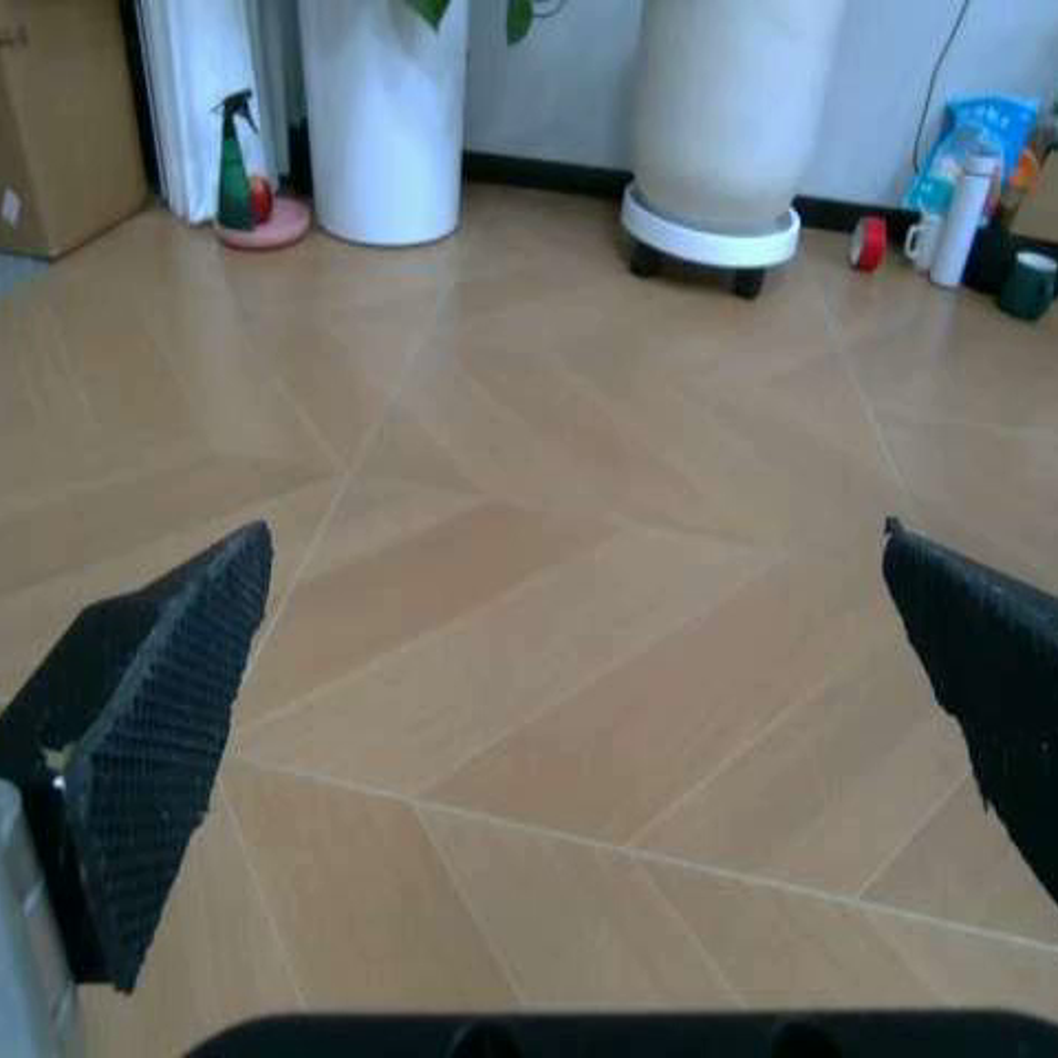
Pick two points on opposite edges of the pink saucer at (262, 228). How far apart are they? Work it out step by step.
Actual size ≈ 20.5 cm
Endpoints: (228, 244), (307, 209)
Size in the image = √((307 - 228)² + (244 - 209)²) = 86 px
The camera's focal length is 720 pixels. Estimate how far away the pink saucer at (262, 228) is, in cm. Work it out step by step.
Distance = focal length × actual size / size in the image = 720 × 20.5 / 86 = 171.6 cm
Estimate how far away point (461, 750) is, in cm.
71.1
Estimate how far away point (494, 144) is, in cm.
202.5
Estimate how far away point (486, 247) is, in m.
1.674
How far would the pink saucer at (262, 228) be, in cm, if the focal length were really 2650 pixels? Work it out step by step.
Distance = focal length × actual size / size in the image = 2650 × 20.5 / 86 = 631.7 cm
